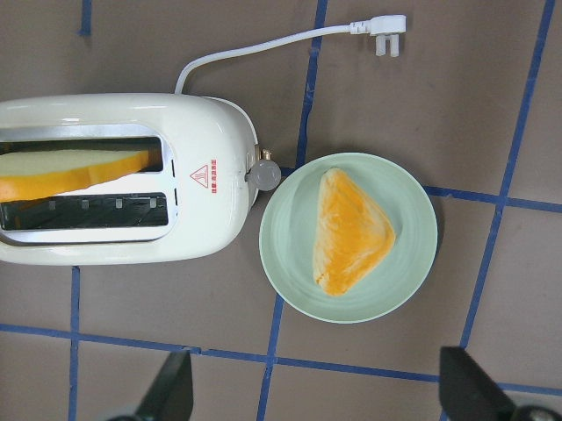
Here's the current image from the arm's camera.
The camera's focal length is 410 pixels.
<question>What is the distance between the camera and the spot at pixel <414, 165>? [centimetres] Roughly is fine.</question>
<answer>The spot at pixel <414, 165> sits about 46 cm away.</answer>
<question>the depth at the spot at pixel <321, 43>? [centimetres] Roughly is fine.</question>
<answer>Approximately 43 cm.</answer>
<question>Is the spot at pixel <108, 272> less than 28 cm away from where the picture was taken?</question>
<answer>no</answer>
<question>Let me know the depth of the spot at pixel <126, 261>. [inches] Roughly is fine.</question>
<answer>Maybe 12 in.</answer>
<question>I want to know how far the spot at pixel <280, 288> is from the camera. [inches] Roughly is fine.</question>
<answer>I'd say 18 in.</answer>
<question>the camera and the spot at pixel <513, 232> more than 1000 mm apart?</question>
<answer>no</answer>
